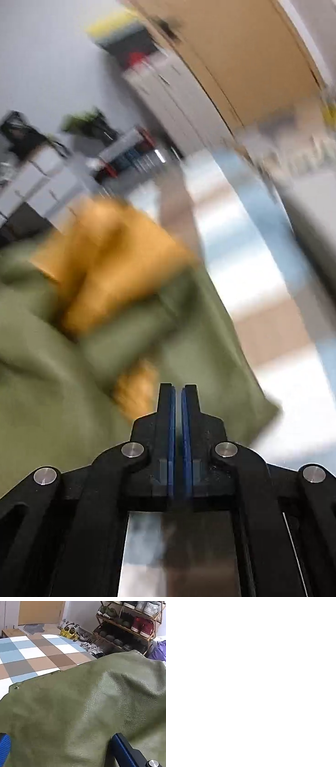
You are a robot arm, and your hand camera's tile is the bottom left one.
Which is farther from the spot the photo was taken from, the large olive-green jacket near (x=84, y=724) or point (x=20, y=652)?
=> point (x=20, y=652)
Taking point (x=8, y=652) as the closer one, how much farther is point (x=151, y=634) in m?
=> about 0.828 metres
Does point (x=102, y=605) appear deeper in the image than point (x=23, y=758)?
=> yes
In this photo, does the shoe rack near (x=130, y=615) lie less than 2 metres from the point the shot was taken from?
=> yes
